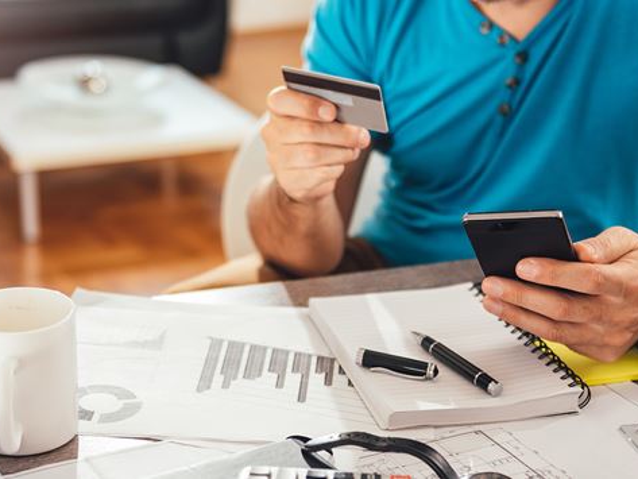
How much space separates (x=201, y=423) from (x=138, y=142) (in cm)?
194

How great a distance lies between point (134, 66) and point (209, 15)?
73cm

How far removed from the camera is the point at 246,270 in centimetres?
130

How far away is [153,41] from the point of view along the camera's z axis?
141 inches

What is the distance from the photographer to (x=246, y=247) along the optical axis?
5.18 ft

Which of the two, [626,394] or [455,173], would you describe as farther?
[455,173]

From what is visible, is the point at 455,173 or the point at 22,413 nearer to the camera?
the point at 22,413

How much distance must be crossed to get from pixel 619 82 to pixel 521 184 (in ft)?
0.49

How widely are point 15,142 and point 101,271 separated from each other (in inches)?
14.4

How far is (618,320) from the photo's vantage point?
2.96 ft

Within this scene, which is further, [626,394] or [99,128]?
[99,128]

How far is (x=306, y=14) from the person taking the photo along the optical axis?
5.03 metres

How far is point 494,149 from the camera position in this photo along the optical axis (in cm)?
132

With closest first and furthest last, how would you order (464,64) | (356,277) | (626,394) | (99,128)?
1. (626,394)
2. (356,277)
3. (464,64)
4. (99,128)

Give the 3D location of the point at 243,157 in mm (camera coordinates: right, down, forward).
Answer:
(-98, -107, 1505)

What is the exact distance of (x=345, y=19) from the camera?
4.36ft

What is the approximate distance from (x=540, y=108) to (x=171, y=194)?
1.85 metres

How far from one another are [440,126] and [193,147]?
1480mm

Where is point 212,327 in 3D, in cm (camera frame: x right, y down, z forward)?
(-9, 7, 96)

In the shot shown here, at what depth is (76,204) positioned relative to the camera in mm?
2953

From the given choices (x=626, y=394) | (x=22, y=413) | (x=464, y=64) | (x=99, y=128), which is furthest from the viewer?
(x=99, y=128)

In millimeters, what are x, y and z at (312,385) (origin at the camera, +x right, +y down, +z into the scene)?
(-5, 111, 883)

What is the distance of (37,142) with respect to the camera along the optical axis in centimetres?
263
